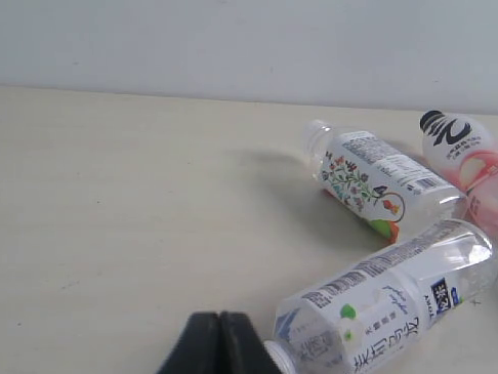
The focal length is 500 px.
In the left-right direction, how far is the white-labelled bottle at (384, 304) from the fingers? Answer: Right by 10.0 centimetres.
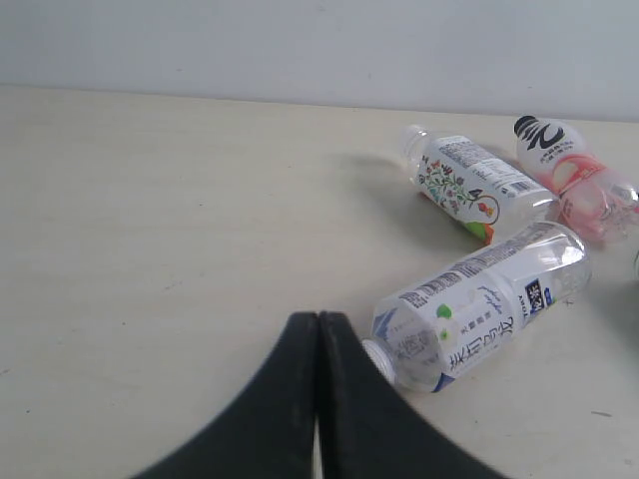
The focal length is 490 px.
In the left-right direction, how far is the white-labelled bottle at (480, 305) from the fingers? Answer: Right by 10.0 centimetres.
